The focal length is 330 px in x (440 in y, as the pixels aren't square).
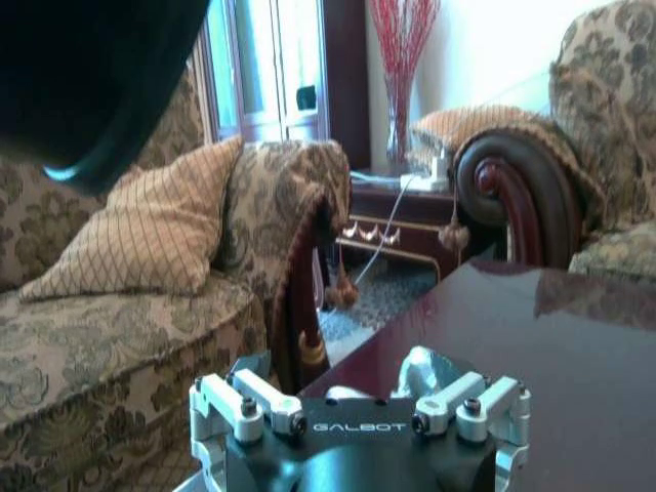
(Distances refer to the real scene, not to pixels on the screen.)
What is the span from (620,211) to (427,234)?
0.540 m

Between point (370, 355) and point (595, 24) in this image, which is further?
point (595, 24)

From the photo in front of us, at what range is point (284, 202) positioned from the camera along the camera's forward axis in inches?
30.47

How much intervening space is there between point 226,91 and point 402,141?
1.641m

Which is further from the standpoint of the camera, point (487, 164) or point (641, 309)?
point (487, 164)

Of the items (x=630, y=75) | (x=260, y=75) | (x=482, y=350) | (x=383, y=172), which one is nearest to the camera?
(x=482, y=350)

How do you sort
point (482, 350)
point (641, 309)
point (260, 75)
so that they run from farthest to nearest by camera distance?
point (260, 75) > point (641, 309) > point (482, 350)

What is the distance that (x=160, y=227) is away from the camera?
2.513 feet

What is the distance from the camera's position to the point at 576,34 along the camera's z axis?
4.073ft

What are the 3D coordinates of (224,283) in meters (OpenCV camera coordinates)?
(-0.238, 0.053, 0.749)

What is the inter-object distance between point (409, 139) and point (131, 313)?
5.478 feet

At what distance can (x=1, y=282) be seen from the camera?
0.843 metres

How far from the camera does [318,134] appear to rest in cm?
209.8

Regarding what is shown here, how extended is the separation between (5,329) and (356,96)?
6.348 ft

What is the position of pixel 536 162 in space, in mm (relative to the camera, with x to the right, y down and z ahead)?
(545, -177, 875)

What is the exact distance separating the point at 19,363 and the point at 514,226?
1088mm

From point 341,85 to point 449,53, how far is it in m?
0.636

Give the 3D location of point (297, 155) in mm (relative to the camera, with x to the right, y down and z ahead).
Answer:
(-80, -176, 809)

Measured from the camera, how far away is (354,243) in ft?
4.847

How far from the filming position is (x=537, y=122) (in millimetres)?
982

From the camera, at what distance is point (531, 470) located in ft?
0.688

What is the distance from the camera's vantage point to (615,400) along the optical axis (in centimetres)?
25.9

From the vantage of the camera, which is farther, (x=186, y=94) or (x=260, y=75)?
(x=260, y=75)
